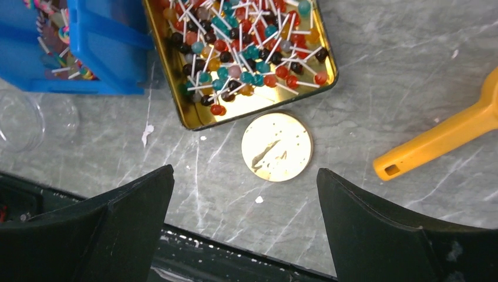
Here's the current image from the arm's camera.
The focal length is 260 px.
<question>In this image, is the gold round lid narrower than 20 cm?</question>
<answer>Yes.</answer>
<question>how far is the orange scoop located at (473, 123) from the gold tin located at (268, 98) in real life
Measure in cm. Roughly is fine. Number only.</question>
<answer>20</answer>
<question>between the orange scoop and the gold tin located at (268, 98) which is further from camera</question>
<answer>gold tin</answer>
